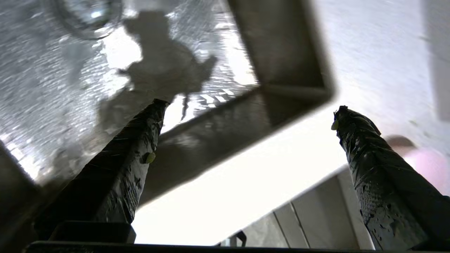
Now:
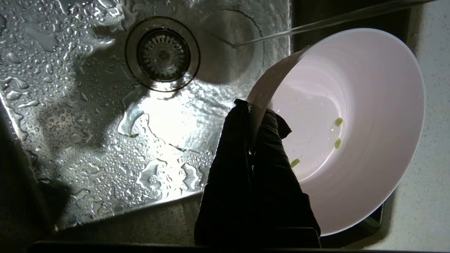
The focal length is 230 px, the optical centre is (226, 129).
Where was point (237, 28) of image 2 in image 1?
out of view
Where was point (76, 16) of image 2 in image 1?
out of view
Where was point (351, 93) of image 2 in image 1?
out of view
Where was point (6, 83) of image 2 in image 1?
out of view
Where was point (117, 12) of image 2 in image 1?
out of view
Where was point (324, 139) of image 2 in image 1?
out of view
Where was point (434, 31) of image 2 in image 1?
out of view
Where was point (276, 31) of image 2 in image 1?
out of view
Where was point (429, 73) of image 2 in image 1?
out of view
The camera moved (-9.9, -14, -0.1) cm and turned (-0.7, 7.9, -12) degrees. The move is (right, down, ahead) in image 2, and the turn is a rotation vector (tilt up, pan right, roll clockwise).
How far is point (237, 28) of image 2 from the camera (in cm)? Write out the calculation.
Match in image 1: out of view, so can't triangulate
Estimated depth ≈ 39.3 cm
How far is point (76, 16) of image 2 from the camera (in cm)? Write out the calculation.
Match in image 1: out of view, so can't triangulate
Estimated depth ≈ 31.4 cm
